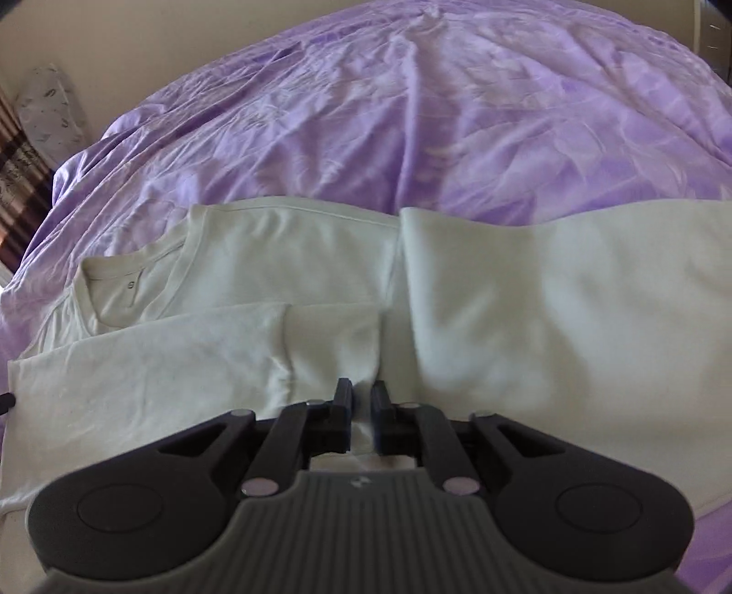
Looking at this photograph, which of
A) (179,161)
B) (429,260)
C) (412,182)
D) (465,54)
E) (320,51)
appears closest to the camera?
(429,260)

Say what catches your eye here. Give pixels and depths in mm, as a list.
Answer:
- purple bedspread [412, 114]: 262 mm
- white T-shirt [284, 256]: 225 mm

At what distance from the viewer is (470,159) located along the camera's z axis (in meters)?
0.225

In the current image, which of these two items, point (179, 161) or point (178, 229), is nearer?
point (178, 229)

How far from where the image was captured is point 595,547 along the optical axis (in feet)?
0.111

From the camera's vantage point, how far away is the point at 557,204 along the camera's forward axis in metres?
0.173

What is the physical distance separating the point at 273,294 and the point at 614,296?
0.193 metres

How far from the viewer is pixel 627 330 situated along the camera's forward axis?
0.117 meters

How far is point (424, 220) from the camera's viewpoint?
0.598 ft

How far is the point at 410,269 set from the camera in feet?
0.580

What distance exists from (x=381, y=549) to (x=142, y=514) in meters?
0.041

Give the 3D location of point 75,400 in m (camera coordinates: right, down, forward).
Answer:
(-0.258, 0.084, 0.219)

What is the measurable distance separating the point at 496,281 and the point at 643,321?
7.7cm

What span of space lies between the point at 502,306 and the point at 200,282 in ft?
0.680

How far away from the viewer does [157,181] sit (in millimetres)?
346

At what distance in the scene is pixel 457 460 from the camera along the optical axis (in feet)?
0.215

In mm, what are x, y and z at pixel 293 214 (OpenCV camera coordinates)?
(-50, -68, 241)
